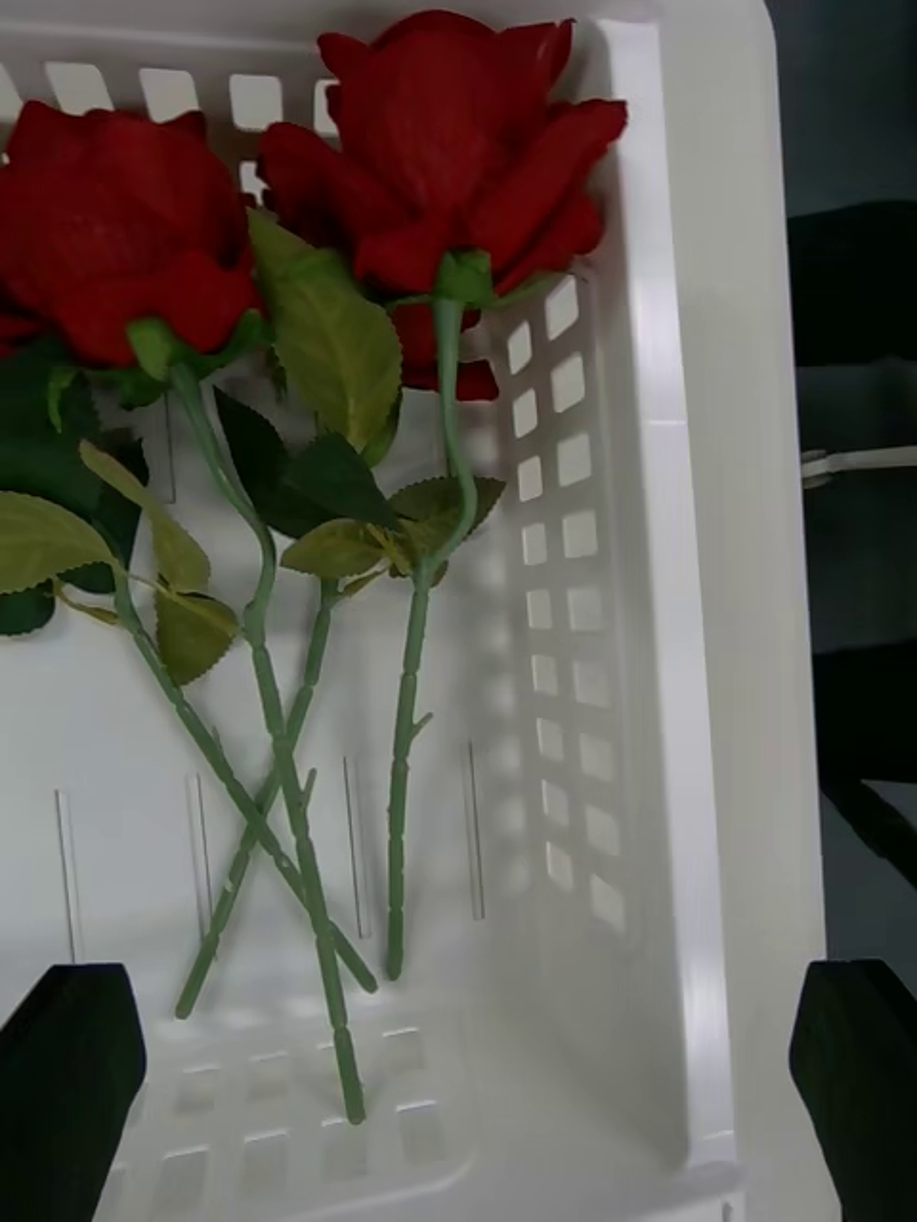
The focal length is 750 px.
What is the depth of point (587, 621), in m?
0.25
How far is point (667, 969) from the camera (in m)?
0.22
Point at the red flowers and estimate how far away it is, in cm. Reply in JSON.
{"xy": [409, 174], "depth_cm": 19.3}
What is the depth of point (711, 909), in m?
0.21
